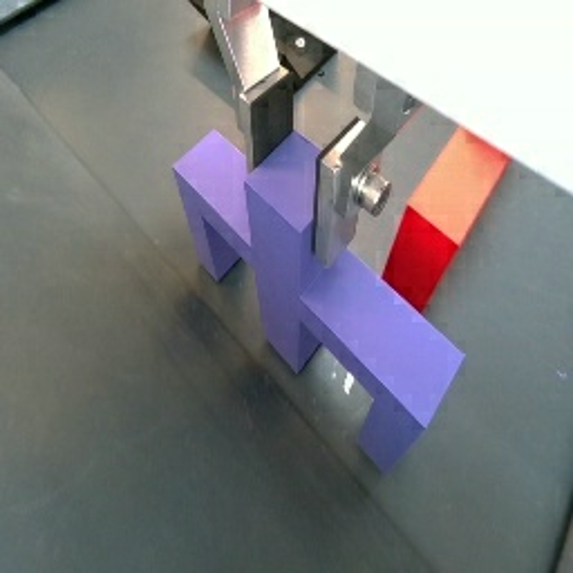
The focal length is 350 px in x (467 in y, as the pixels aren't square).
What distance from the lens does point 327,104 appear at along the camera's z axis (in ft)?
1.03

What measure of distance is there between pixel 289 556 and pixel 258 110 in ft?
0.48

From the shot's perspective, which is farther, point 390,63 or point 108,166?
point 108,166

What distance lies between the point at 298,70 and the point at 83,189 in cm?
19.8

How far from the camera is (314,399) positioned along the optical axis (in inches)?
8.35

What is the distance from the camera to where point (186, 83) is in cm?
32.8

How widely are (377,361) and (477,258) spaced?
0.16m

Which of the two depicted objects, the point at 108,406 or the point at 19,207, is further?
the point at 19,207

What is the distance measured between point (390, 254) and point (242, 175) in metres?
0.10

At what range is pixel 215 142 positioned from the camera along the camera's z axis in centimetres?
19.0

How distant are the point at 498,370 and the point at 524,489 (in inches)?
2.04

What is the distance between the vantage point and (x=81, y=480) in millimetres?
175

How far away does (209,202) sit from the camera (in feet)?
0.57

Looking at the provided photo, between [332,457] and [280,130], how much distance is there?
0.432ft

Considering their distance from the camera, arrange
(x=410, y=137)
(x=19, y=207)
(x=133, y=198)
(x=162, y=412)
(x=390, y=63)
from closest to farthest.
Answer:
1. (x=390, y=63)
2. (x=162, y=412)
3. (x=19, y=207)
4. (x=133, y=198)
5. (x=410, y=137)

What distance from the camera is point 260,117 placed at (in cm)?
12.8

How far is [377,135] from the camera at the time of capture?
108 mm

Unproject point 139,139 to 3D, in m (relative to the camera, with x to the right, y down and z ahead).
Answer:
(-0.121, -0.095, 0.299)

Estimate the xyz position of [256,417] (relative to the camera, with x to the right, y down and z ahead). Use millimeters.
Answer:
(-13, 54, 191)

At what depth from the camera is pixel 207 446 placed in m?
0.18

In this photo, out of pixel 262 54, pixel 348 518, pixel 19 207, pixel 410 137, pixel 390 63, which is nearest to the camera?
pixel 390 63

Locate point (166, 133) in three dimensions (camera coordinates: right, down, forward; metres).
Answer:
(-0.098, -0.100, 0.302)

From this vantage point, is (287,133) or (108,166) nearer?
(287,133)
